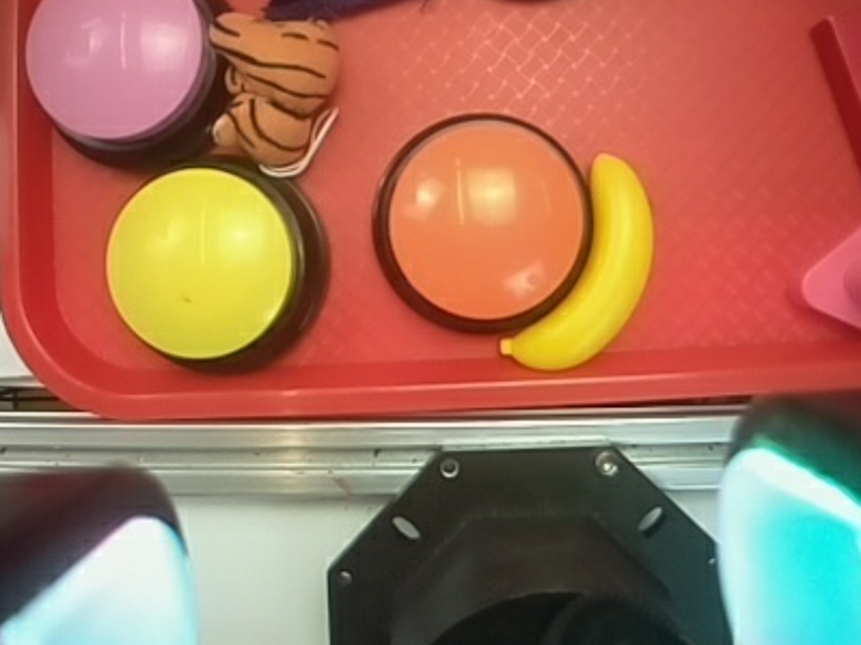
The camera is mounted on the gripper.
- Going by the image alone, is the pink button at (126, 55) on the right or the left of the red tray at (674, 72)?
- left
- Horizontal position check: is the orange button at (482, 218) right or left of the red tray at (674, 72) in the image?
- left
- The orange button at (482, 218) narrower than 17 centimeters? (yes/no)
- yes
- Considering the gripper fingers open to 3 centimeters, is the yellow button at (206, 264) narrow enough to fit between them? (yes/no)
- no
- Which horizontal direction should the smooth curved banana be moved so that it is in the centre of the image, not off to one side?
- left
- what move in the camera's directions, left/right, up/down and forward/back, gets the tiger at (272, 85) to where the yellow button at (206, 264) is?
- 2.3 centimeters to the left, then 6.5 centimeters down, then 0.4 centimeters back
- Using the pink button at (126, 55) as the anchor, which vertical direction in the image is the yellow button at (206, 264)? Answer up or down.
- down
- On screen, must the red tray at (674, 72) move down or up to reach the orange button at (482, 218)?
- down
